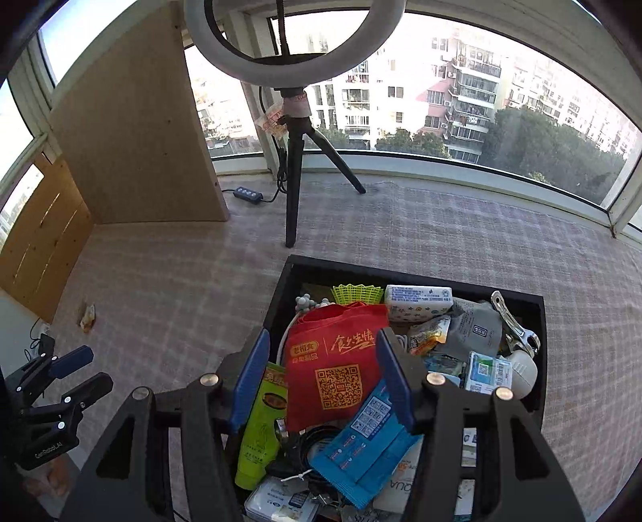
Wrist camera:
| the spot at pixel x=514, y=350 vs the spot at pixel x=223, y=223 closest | the spot at pixel x=514, y=350 |
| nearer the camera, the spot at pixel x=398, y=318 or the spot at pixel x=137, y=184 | the spot at pixel x=398, y=318 |
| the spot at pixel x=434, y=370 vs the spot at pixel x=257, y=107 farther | the spot at pixel x=257, y=107 |
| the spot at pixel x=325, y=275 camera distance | 30cm |
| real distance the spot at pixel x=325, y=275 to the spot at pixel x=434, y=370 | 17cm |
